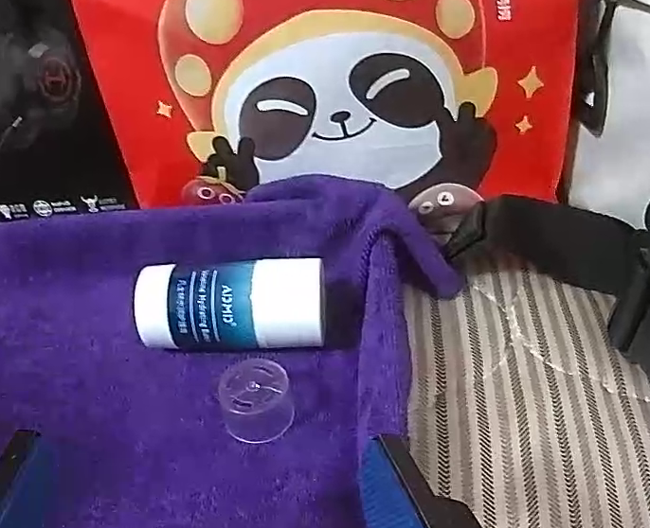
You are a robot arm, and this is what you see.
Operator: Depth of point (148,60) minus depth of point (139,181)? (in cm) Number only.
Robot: -4.4
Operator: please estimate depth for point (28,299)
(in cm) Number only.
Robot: 27.5
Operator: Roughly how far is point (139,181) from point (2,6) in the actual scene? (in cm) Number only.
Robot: 12.1
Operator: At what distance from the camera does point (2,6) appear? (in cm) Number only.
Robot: 24.2
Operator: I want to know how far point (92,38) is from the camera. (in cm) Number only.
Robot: 24.3
